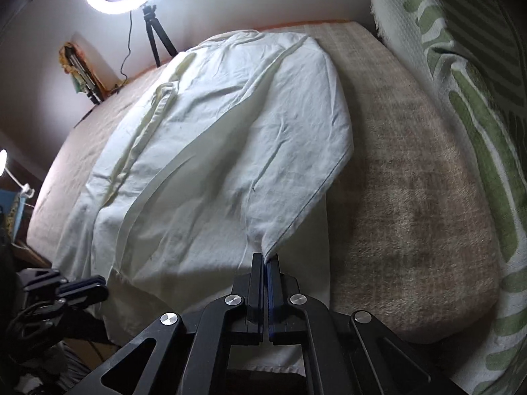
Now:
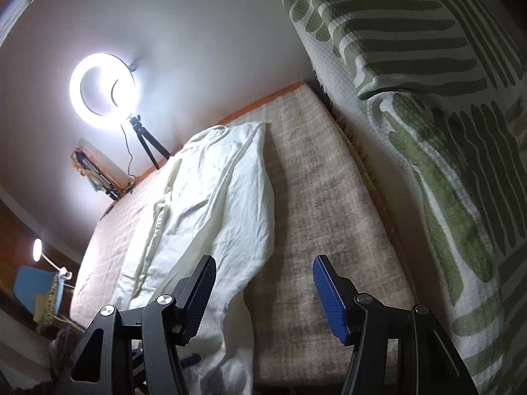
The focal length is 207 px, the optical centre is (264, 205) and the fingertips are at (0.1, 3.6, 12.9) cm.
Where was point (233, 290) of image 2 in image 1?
[310, 191]
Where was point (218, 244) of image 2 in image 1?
[265, 127]
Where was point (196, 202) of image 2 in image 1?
[220, 87]
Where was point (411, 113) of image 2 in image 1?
[481, 83]
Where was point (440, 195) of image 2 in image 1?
[505, 158]
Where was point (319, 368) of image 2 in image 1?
[418, 314]
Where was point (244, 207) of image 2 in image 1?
[306, 93]
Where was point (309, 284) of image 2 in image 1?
[406, 201]
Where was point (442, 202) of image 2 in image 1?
[506, 164]
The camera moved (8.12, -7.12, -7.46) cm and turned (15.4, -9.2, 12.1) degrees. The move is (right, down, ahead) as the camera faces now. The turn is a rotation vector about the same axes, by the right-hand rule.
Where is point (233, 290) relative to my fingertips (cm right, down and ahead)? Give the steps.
Match in image 1: (310, 191)
Lens distortion: small
Without the rotation = (310, 191) rotated by (-15.4, 9.2, -12.1) degrees = (349, 234)
Parallax in x = 349 - 233 = 116 px
Pixels from centre = 349 - 264 = 85 px
Depth = (focal length · move right - pixels from centre · move ahead) / parallax = (207 · 8.12 - 85 · (-7.46)) / 116 = (1680.84 - (-634.1)) / 116 = 2314.94 / 116 = 20.0 cm
Right of the camera ≈ -3.3 cm
Down from the camera ≈ 8.8 cm
Offset = (right, down, depth) - fingertips = (-3.3, 8.8, 20.0) - (0.1, 3.6, 12.9) = (-3.4, 5.2, 7.1) cm
Between the fingers? no
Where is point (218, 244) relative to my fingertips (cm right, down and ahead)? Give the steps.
Match in image 1: (265, 127)
Lens distortion: small
Without the rotation = (265, 127) rotated by (-15.4, 9.2, -12.1) degrees = (287, 183)
Parallax in x = 287 - 218 = 69 px
Pixels from centre = 287 - 264 = 23 px
Depth = (focal length · move right - pixels from centre · move ahead) / parallax = (207 · 8.12 - 23 · (-7.46)) / 69 = (1680.84 - (-171.58)) / 69 = 1852.42 / 69 = 26.8 cm
Right of the camera ≈ -6.1 cm
Down from the camera ≈ 5.2 cm
Offset = (right, down, depth) - fingertips = (-6.1, 5.2, 26.8) - (0.1, 3.6, 12.9) = (-6.2, 1.6, 13.9) cm
Between the fingers? no
